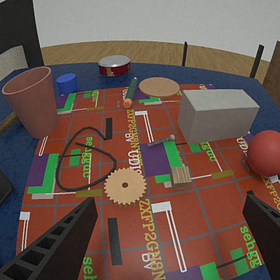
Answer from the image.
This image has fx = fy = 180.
I'm trying to aim at the cup at (34, 101) — tell me the sideways and up/down shift.
A. right 18.9 centimetres; up 6.6 centimetres
B. right 18.9 centimetres; down 6.6 centimetres
C. left 18.9 centimetres; down 6.6 centimetres
D. left 18.9 centimetres; up 6.6 centimetres
D.

From the tips of the fingers, how far forward along the approach axis is the cup at (34, 101)?
A. 12.7 centimetres
B. 25.9 centimetres
A.

Test item: indicate whether the gear is located left or right of the gripper.
A. right
B. left
B.

How far are the pincers' tips from the bolt at (161, 140)?
A. 30.1 centimetres
B. 16.5 centimetres
C. 9.0 centimetres
B.

Is the robot's tool lined up with the block at (180, 178), allowing 2 centimetres of error?
A. No
B. Yes
A.

In this wrist-cam shot, is the ball on the left or the right side of the fingers?
A. left
B. right
B.

